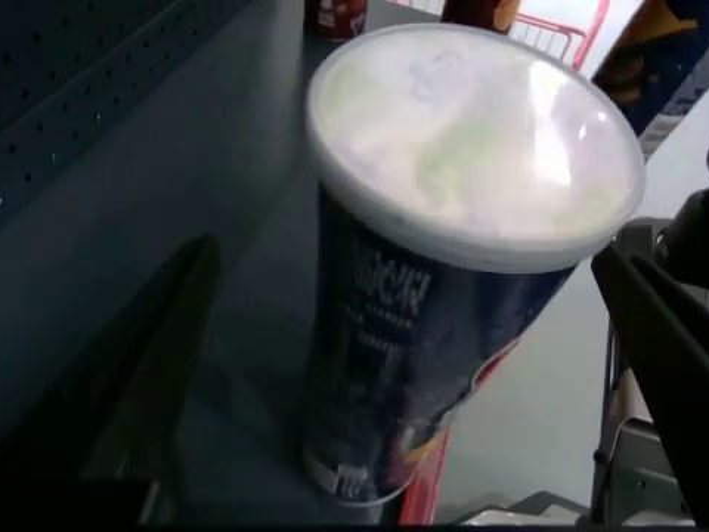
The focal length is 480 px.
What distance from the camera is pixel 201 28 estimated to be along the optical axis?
0.485m

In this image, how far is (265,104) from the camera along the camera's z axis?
1.437 ft

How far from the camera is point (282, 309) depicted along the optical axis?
11.92 inches

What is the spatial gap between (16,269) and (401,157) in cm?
30.2

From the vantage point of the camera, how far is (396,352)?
0.407 ft

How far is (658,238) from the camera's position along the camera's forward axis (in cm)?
50.8

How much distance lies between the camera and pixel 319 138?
0.093 m

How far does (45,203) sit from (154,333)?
12.07 inches

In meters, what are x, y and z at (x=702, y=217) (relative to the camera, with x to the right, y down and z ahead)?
(0.326, -0.045, 0.442)

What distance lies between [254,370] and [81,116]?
0.242 metres

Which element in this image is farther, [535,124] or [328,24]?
[328,24]

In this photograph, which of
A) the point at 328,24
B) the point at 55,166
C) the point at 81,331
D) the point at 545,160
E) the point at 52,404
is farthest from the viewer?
the point at 328,24

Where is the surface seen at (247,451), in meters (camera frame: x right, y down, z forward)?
(-0.055, 0.095, 0.248)

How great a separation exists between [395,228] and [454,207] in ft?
0.038

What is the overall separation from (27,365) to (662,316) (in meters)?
0.296

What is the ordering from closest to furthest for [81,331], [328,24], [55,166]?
[81,331] < [55,166] < [328,24]

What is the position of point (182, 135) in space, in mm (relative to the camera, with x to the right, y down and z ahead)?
(-140, -106, 400)

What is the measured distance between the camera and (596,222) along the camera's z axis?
0.301ft

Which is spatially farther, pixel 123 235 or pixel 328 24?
pixel 328 24

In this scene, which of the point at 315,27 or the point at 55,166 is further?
the point at 315,27

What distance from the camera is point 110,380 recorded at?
82 millimetres

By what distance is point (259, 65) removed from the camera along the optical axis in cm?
47.8
